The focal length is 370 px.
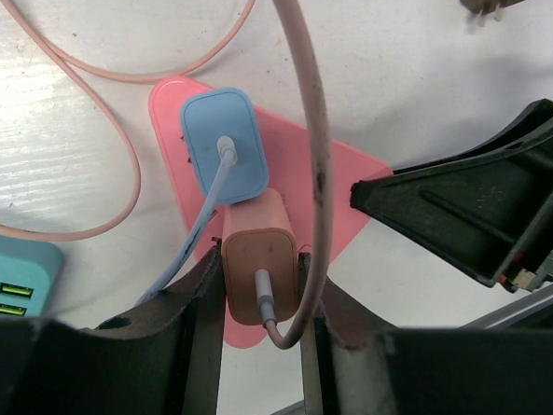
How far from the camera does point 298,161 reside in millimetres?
191

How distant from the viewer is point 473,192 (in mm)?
178

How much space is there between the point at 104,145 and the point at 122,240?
0.052 metres

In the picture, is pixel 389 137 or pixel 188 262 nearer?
pixel 188 262

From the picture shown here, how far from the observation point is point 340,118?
241 mm

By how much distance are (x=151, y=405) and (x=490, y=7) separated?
1.016 feet

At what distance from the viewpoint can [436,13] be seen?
0.835 feet

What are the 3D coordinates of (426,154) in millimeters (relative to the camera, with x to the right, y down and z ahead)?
(113, -40, 274)

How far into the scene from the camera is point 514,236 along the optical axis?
16.9 cm

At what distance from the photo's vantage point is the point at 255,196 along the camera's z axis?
0.483 feet

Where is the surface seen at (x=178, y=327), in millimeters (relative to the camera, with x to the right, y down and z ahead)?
(-21, 26, 77)

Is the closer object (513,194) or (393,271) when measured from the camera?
(513,194)

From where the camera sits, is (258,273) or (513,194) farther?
(513,194)

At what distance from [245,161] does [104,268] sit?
0.114 metres

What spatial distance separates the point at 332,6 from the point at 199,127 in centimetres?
14.2

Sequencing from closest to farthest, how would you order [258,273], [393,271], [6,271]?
1. [258,273]
2. [6,271]
3. [393,271]

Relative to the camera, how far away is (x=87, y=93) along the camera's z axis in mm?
184

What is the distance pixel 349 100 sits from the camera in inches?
9.47

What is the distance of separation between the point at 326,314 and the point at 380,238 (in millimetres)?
199

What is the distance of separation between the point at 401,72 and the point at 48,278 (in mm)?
244

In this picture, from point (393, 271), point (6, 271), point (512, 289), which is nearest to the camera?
point (6, 271)

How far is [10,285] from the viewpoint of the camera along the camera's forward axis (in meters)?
0.161

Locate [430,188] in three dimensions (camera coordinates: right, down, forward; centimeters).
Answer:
(7.8, -0.9, 18.4)
